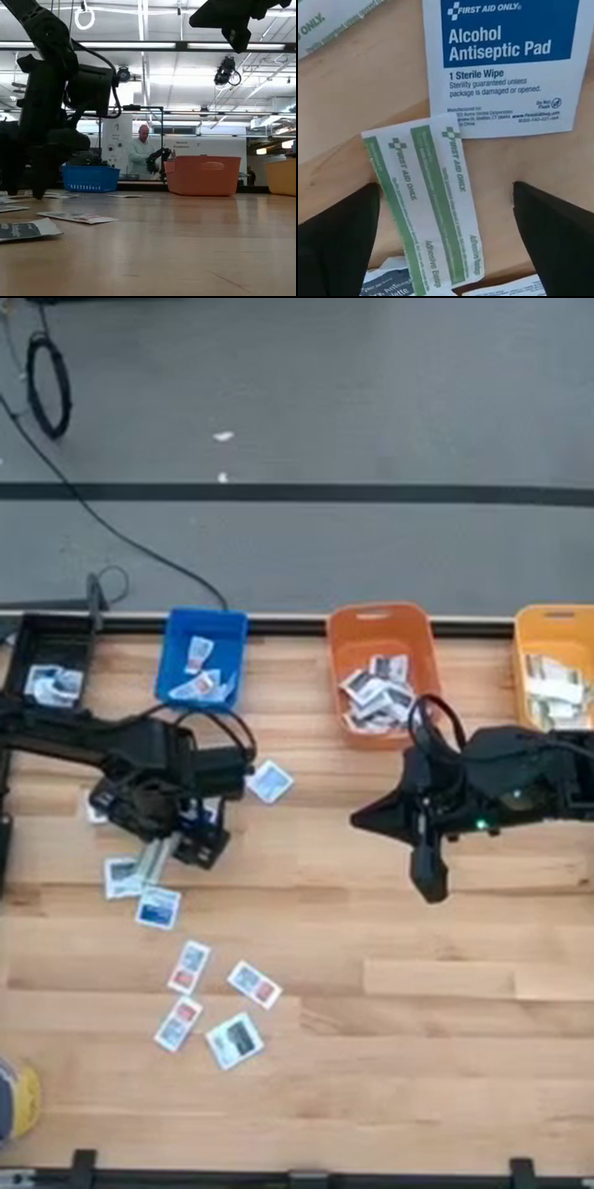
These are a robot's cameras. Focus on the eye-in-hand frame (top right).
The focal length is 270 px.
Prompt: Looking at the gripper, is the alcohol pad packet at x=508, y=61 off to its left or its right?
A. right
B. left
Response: A

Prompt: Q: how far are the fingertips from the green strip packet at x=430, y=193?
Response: 0.008 metres.

